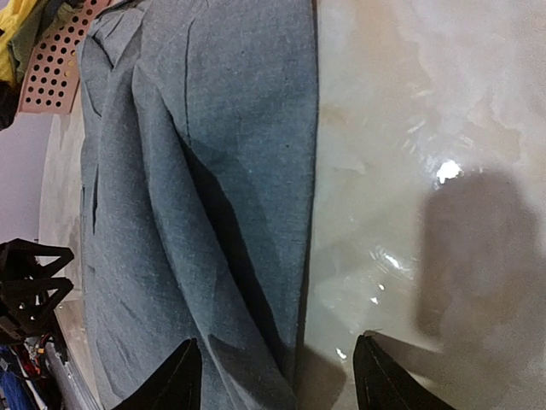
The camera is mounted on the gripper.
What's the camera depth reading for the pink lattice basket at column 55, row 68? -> about 28.3 cm
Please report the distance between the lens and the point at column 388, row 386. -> about 6.1 cm
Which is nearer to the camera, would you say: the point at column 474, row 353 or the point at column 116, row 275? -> the point at column 474, row 353
